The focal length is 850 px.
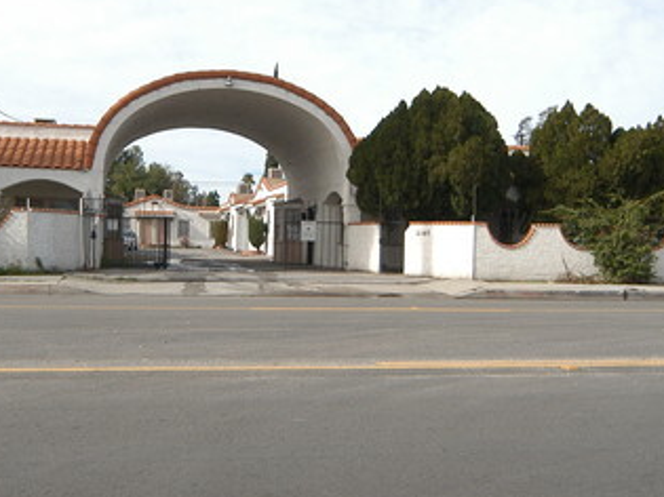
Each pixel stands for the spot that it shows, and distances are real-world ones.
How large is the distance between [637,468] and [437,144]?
1991 centimetres

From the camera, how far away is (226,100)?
2741 cm

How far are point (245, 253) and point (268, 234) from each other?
16.1ft

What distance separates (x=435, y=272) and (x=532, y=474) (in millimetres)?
19000

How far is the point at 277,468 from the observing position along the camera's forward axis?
5.08 meters

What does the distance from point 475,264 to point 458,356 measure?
13803 mm

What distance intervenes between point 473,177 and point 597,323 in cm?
1145

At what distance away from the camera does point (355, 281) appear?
22273mm

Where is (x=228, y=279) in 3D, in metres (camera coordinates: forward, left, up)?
(22.63, 2.78, -0.81)

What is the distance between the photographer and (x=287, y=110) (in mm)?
27472

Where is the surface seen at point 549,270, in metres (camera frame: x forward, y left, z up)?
(22.97, -5.75, -0.58)

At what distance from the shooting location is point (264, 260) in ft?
129

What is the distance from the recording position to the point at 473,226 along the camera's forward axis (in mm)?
22645

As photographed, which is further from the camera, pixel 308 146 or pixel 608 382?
pixel 308 146

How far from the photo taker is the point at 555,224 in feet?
81.2

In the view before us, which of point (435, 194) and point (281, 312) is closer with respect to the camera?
point (281, 312)

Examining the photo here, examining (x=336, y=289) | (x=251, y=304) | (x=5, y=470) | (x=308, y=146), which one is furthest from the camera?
(x=308, y=146)

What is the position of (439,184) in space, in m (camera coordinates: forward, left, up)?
(24.64, -3.08, 1.87)

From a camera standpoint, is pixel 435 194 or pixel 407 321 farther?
pixel 435 194

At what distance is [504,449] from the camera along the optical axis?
5.64 meters

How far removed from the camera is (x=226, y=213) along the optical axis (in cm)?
6410

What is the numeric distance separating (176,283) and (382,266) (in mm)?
8192

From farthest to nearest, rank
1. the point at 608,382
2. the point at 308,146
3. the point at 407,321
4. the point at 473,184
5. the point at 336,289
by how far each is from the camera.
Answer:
the point at 308,146
the point at 473,184
the point at 336,289
the point at 407,321
the point at 608,382
